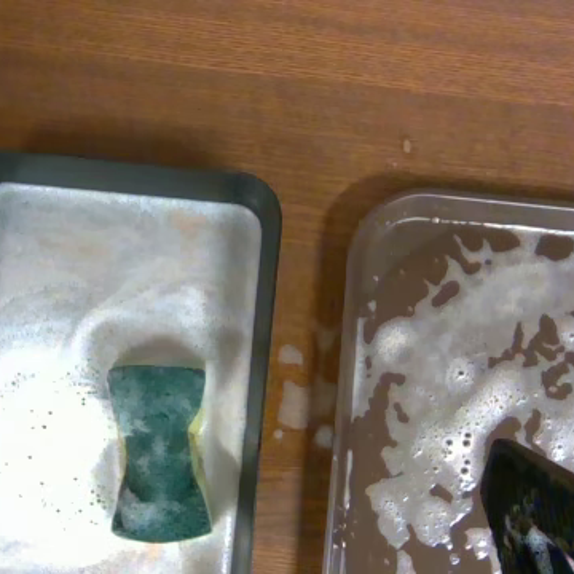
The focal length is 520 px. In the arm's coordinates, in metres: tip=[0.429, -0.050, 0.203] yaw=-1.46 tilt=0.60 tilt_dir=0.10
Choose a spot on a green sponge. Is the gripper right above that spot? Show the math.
Green sponge: pixel (161, 515)
Where the gripper would land: (228, 397)
Error right in the image ~ -0.032 m
Error up in the image ~ -0.057 m
Image right, in the arm's axes = (cos(yaw), sin(yaw)) = (cos(-1.46), sin(-1.46)) = (0.111, -0.994)
Image up, in the arm's axes = (-sin(yaw), cos(yaw)) = (0.994, 0.111)
Move = error right * image right + error up * image up = -0.032 * (0.111, -0.994) + (-0.057) * (0.994, 0.111) = (-0.060, 0.025) m
Goal = tip + move = (0.429, -0.050) + (-0.060, 0.025) = (0.369, -0.025) m
Distance to move = sqrt((-0.060)**2 + 0.025**2) = 0.065 m
Lined up (within 0.02 m)? 0.065 >= 0.02, so no
